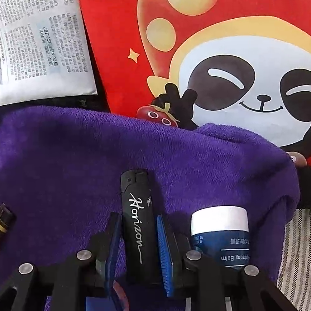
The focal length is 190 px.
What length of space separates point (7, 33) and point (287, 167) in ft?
0.750

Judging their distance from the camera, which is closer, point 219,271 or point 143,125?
point 219,271

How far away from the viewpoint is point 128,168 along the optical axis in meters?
0.142

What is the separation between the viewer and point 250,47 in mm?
78

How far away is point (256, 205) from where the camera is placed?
109 millimetres

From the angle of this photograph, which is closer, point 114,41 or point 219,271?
point 219,271

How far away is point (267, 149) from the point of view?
0.106 metres

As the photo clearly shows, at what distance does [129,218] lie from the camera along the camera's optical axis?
0.112 meters

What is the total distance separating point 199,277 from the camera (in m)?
0.062

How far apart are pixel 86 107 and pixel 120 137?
0.047 m

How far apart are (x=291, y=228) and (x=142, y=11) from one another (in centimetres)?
18.4

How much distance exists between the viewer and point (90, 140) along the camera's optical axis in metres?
0.144

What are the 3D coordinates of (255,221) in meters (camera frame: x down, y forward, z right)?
(0.041, 0.106, 0.065)

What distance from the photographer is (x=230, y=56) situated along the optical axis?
0.285ft

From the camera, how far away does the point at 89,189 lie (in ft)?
0.448

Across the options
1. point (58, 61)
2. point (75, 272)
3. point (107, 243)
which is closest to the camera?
point (75, 272)

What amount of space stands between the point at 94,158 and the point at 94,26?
3.90 inches

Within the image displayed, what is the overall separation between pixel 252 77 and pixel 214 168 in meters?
0.063

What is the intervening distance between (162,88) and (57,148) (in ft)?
0.343

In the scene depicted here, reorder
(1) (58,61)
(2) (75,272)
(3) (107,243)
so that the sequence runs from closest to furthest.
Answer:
(2) (75,272) < (3) (107,243) < (1) (58,61)

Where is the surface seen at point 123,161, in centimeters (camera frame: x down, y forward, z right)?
(0.4, 14.3, -2.4)

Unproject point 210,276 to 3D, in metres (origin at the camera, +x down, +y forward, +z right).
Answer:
(0.047, 0.062, 0.023)

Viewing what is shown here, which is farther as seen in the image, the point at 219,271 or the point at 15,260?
the point at 15,260
